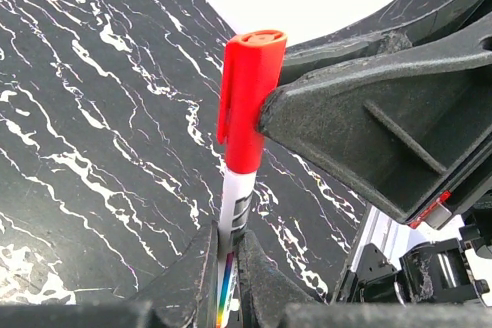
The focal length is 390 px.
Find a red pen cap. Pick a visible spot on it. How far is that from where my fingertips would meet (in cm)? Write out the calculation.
Where the fingertips would meet: at (228, 238), depth ≈ 14.9 cm
Red pen cap: at (254, 55), depth ≈ 9.5 cm
Forward = object depth - fingertip depth = 9.5 - 14.9 = -5.4 cm
Right of the fingertips ≈ 0.7 cm
Down from the fingertips ≈ -5.1 cm
Total distance = sqrt(forward^2 + right^2 + down^2) = sqrt((-5.4)^2 + 0.7^2 + (-5.1)^2) = 7.5 cm
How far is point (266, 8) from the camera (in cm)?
64.5
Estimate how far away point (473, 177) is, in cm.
14.9
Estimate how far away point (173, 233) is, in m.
0.389
